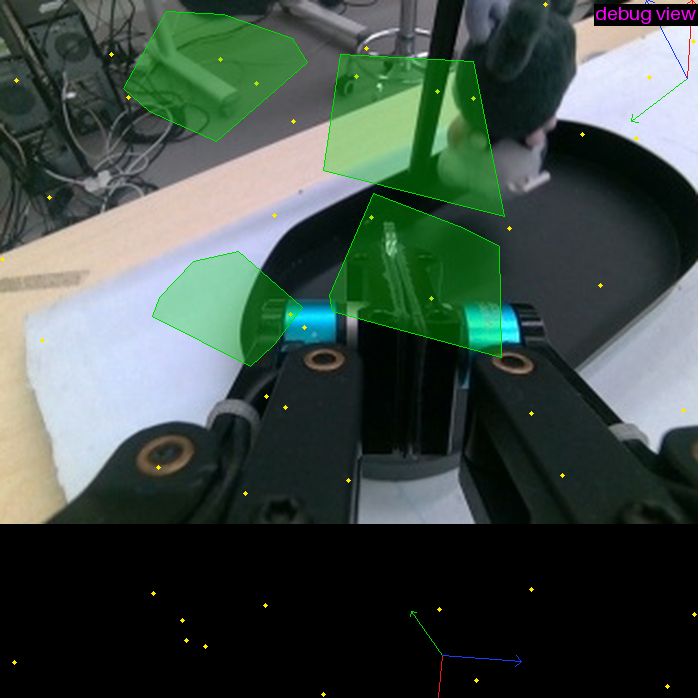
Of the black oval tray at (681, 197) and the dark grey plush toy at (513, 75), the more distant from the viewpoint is the black oval tray.
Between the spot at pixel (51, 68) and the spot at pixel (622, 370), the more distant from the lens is the spot at pixel (51, 68).
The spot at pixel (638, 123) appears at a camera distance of 39.2 cm.
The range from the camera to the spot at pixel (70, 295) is 28.7 cm.
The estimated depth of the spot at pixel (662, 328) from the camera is 26.8 cm.
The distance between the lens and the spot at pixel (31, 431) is 25.3 cm.
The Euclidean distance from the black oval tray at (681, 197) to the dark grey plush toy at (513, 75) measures 17.3 cm.
